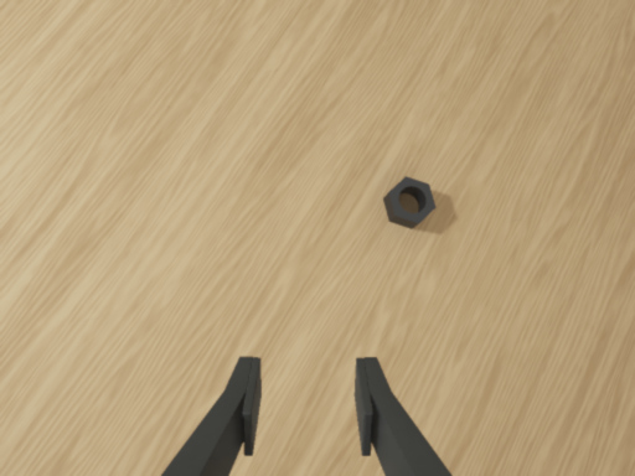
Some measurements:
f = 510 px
(1) depth of the nut at (418, 193)
(in m) Use a full sentence.
Solution: The distance between the lens and the nut at (418, 193) is 0.386 meters.
(2) how far the nut at (418, 193) from the spot at (123, 243)
(in m) Use a full sentence.
Solution: The Euclidean distance from the nut at (418, 193) to the spot at (123, 243) measures 0.216 meters.
(3) Find the real distance, not the image one, between the spot at (435, 139) and the spot at (89, 283). (in m) Use a full sentence.
Solution: As the crow flies, the spot at (435, 139) to the spot at (89, 283) is 0.279 meters.
